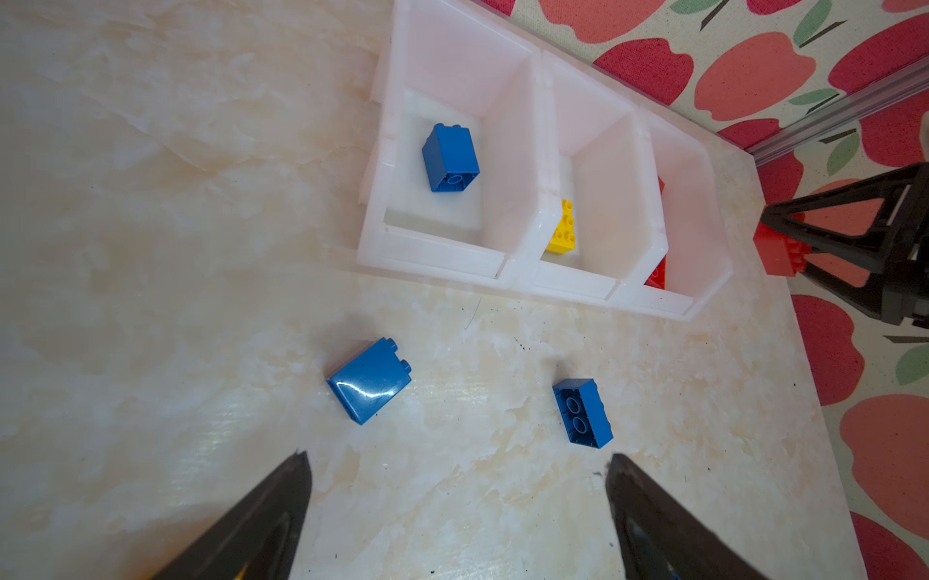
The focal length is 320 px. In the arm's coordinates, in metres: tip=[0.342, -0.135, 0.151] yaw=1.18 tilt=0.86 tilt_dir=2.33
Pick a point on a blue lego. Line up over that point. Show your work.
Blue lego: at (369, 381)
Where the gripper would land: (363, 426)
Error right in the picture ≈ -0.005 m
Error up in the picture ≈ 0.026 m
Picture right, in the arm's axes = (cos(yaw), sin(yaw)) = (cos(1.18), sin(1.18)) = (0.381, 0.925)
Picture up, in the arm's axes = (-sin(yaw), cos(yaw)) = (-0.925, 0.381)
Move = error right × picture right + error up × picture up = -0.005 × (0.381, 0.925) + 0.026 × (-0.925, 0.381) = (-0.026, 0.005) m
New position = tip + move = (0.342, -0.135) + (-0.026, 0.005) = (0.316, -0.130) m
Distance to move = √((-0.026)² + 0.005²) = 0.026 m
Lined up before the move (within 0.02 m)? 0.026 ≥ 0.02, so no
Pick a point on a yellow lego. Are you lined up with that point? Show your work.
Yellow lego: at (562, 242)
Where the gripper would land: (363, 426)
Error right in the picture ≈ 0.169 m
Error up in the picture ≈ 0.146 m
Picture right, in the arm's axes = (cos(yaw), sin(yaw)) = (cos(1.18), sin(1.18)) = (0.381, 0.925)
Picture up, in the arm's axes = (-sin(yaw), cos(yaw)) = (-0.925, 0.381)
Move = error right × picture right + error up × picture up = 0.169 × (0.381, 0.925) + 0.146 × (-0.925, 0.381) = (-0.071, 0.212) m
New position = tip + move = (0.342, -0.135) + (-0.071, 0.212) = (0.271, 0.077) m
Distance to move = √((-0.071)² + 0.212²) = 0.224 m
Lined up (within 0.02 m)? 0.224 ≥ 0.02, so no
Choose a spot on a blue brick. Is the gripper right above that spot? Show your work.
Blue brick: at (576, 391)
Where the gripper would land: (363, 426)
Error right in the picture ≈ 0.175 m
Error up in the picture ≈ 0.020 m
Picture right, in the arm's axes = (cos(yaw), sin(yaw)) = (cos(1.18), sin(1.18)) = (0.381, 0.925)
Picture up, in the arm's axes = (-sin(yaw), cos(yaw)) = (-0.925, 0.381)
Move = error right × picture right + error up × picture up = 0.175 × (0.381, 0.925) + 0.020 × (-0.925, 0.381) = (0.048, 0.169) m
New position = tip + move = (0.342, -0.135) + (0.048, 0.169) = (0.390, 0.034) m
Distance to move = √(0.048² + 0.169²) = 0.176 m
Lined up (within 0.02 m)? 0.176 ≥ 0.02, so no
